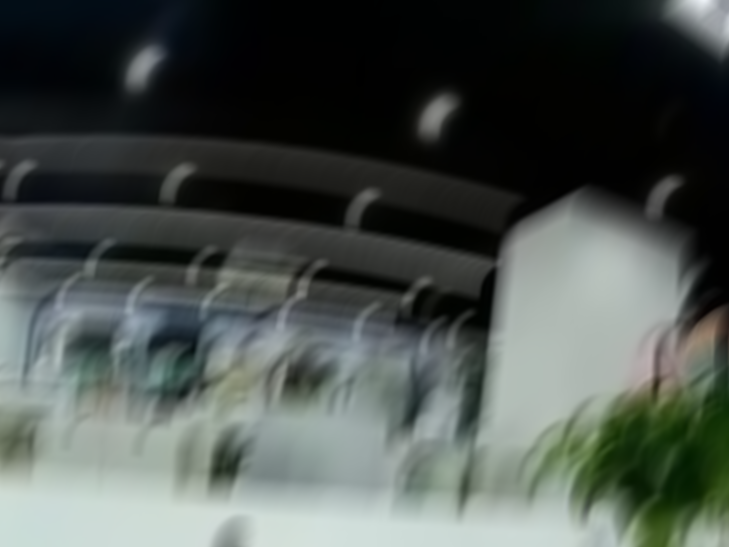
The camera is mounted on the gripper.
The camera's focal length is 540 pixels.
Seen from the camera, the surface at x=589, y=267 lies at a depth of 3.18 m.
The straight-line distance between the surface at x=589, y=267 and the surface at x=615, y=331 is 0.43 m.
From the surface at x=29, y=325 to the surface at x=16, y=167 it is 2.40 m.
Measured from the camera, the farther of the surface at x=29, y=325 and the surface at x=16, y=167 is the surface at x=29, y=325.
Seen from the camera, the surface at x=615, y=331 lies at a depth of 3.09 m.
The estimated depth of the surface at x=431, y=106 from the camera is 3.01 m.
